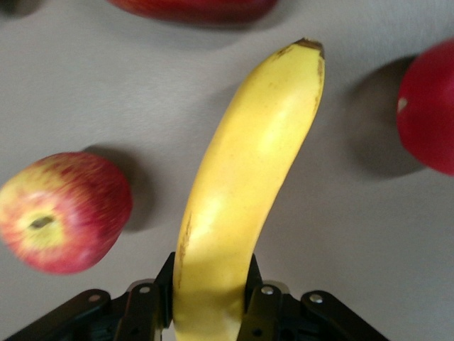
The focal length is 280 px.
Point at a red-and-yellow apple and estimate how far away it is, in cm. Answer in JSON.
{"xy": [63, 212], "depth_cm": 14.9}
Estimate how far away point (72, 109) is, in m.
0.197
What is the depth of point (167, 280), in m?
0.129
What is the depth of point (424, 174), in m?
0.192
